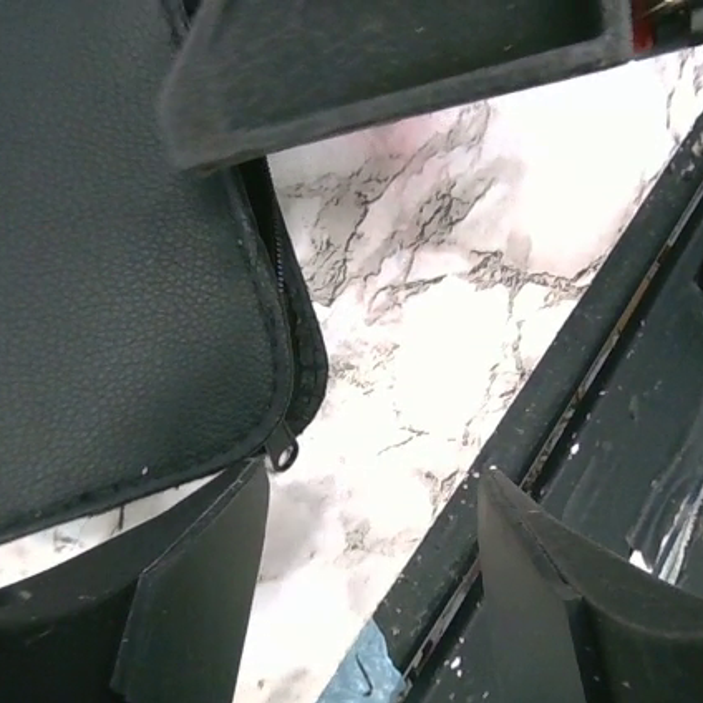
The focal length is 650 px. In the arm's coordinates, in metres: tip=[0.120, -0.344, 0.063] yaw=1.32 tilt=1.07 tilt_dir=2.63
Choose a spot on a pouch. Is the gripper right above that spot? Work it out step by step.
Pouch: pixel (88, 314)
Spot straight below the gripper: (301, 489)
Offset right in the picture: about -0.061 m
Offset up in the picture: about 0.045 m
Picture right, in the arm's axes = (cos(yaw), sin(yaw)) = (cos(1.32), sin(1.32)) = (0.248, 0.969)
Picture up, in the arm's axes = (-sin(yaw), cos(yaw)) = (-0.969, 0.248)
Move = offset right * picture right + offset up * picture up = -0.061 * (0.248, 0.969) + 0.045 * (-0.969, 0.248) = (-0.059, -0.048) m
Target = tip + move = (0.120, -0.344) + (-0.059, -0.048) = (0.061, -0.392) m
Length of the move = sqrt((-0.059)^2 + (-0.048)^2) = 0.076 m
Lined up (within 0.02 m)? 0.076 >= 0.02, so no
